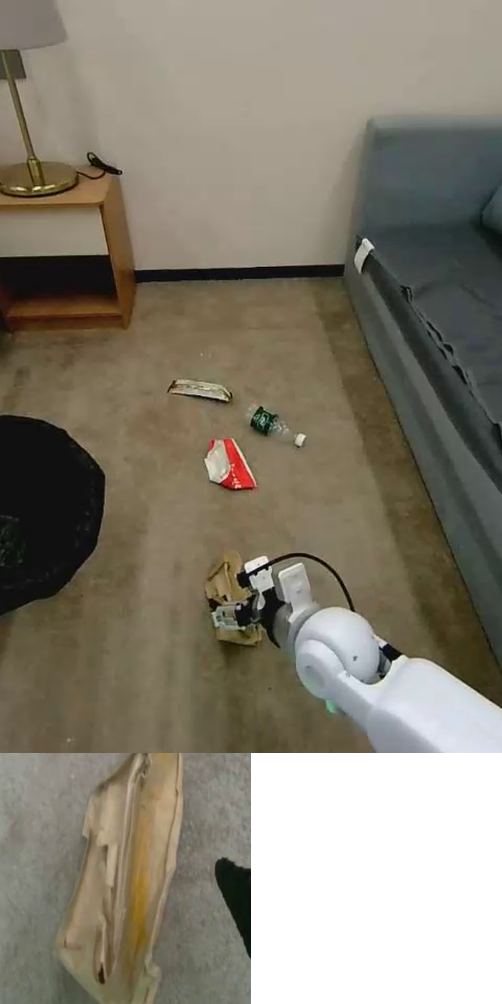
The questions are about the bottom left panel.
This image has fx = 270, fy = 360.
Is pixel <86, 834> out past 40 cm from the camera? no
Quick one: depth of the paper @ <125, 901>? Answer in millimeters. About 206 mm from the camera.
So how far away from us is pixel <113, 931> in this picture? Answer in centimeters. Roughly 19.7 cm from the viewpoint.
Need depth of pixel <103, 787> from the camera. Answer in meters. Around 0.246 m.
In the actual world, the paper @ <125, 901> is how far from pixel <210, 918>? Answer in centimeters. I'd say 8.5 cm.
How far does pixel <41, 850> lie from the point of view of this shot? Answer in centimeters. 25.6 cm.
